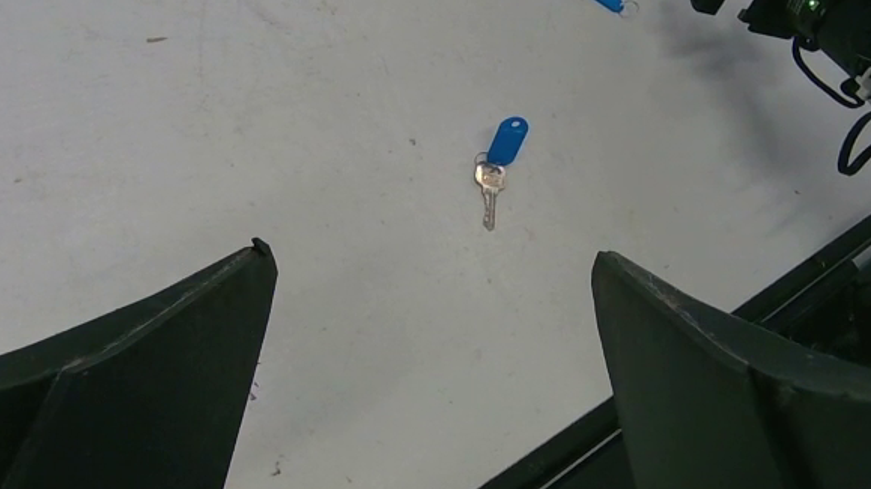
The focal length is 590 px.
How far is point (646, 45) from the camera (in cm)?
57.4
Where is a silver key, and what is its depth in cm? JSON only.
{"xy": [491, 178], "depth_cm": 44.1}
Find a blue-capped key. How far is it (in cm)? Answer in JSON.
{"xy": [515, 127], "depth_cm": 41.8}
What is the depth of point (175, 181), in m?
0.357
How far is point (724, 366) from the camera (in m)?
0.077
